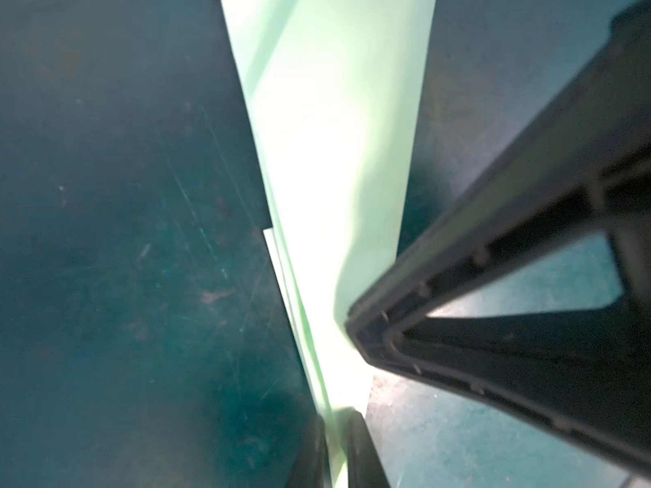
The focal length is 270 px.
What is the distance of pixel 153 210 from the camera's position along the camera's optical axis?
8.5 centimetres

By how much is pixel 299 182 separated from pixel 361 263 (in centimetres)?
3.4

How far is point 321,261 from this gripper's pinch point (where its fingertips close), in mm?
49

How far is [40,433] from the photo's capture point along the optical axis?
80 mm

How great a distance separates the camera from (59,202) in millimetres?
81

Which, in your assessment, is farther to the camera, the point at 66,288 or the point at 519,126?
the point at 519,126

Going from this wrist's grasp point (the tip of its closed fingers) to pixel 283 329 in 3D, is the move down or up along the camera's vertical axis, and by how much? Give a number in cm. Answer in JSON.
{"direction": "up", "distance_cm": 2.8}

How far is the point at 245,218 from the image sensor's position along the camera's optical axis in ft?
0.294

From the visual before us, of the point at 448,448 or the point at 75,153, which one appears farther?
the point at 448,448

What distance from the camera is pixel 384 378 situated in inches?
3.88

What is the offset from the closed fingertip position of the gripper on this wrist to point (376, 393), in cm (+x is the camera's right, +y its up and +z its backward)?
(1.6, 0.3, -0.6)

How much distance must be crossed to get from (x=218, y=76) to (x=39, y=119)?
49 millimetres

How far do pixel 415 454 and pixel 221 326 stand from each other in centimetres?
8.6

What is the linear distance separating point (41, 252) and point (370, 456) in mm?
105

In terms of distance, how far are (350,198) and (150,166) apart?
0.062 m

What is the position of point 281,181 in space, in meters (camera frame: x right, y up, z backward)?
(-0.014, 0.019, -0.091)

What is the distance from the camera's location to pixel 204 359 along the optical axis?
3.46 inches

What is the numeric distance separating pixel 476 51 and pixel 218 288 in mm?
123

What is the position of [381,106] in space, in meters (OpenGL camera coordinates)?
(0.020, 0.045, -0.097)

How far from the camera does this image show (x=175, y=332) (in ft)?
0.283

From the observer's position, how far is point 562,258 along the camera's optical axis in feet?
0.363

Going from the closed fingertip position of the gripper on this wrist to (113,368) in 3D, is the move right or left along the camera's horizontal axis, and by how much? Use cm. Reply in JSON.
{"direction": "left", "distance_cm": 6.7}

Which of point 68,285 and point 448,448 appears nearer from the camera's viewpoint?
point 68,285

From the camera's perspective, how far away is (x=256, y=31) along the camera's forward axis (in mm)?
90

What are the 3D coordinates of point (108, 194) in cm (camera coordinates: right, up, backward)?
(-6.3, 1.3, -8.3)
